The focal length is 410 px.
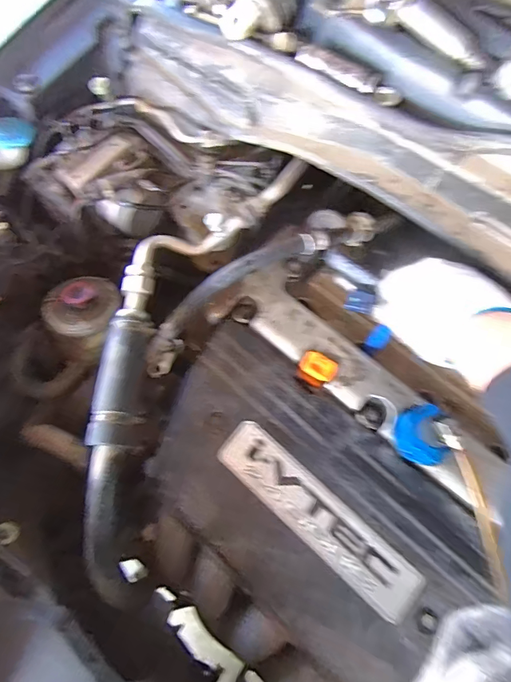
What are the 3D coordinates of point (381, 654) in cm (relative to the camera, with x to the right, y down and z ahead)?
(11.1, 27.8, 42.0)

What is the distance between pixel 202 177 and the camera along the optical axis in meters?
0.51

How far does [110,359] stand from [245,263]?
18.4 cm

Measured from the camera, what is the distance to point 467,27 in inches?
13.45

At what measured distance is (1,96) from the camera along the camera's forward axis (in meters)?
0.46

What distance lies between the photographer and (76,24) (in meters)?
0.49

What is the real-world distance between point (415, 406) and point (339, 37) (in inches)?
15.61

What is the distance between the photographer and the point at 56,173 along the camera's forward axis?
45.9 centimetres

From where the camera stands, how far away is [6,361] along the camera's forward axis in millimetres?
489

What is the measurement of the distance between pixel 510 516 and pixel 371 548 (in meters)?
0.23

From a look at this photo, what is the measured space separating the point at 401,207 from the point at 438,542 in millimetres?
330

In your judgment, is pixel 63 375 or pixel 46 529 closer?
pixel 63 375

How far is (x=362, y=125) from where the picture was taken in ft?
1.25

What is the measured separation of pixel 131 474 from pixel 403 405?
31.9 centimetres

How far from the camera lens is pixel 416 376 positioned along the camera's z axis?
0.55 metres

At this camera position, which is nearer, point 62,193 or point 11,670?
point 11,670

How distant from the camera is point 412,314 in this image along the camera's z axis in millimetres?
394

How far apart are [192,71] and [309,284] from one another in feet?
1.02

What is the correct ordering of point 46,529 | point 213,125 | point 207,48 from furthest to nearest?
point 46,529
point 213,125
point 207,48

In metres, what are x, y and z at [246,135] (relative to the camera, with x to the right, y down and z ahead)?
(-0.011, -0.245, 0.459)

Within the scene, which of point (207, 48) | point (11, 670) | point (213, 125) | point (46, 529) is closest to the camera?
point (11, 670)

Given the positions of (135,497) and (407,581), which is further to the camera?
(135,497)

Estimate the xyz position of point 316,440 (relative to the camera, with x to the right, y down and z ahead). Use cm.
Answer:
(6.4, 10.5, 46.9)
